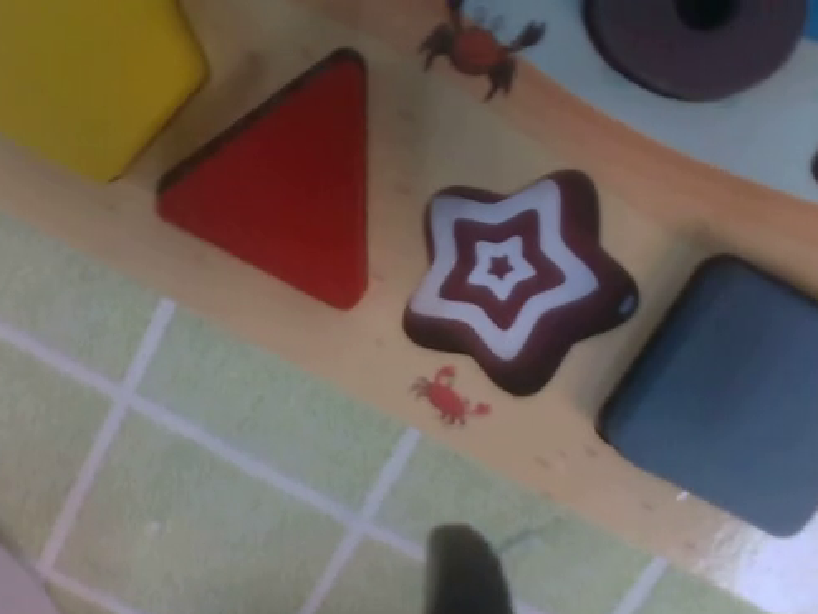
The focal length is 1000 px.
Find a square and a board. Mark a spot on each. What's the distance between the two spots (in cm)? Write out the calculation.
Square: at (737, 398), depth: about 15.8 cm
Board: at (406, 133), depth: about 16.2 cm
Offset across the image: about 6.7 cm
Depth offset = 16.2 - 15.8 = 0.4 cm
Total distance = sqrt(offset across the image^2 + depth offset^2) = sqrt(6.7^2 + 0.4^2) = 6.7 cm
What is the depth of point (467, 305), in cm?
16.9
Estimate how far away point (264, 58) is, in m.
0.162
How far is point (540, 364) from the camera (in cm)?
17.0
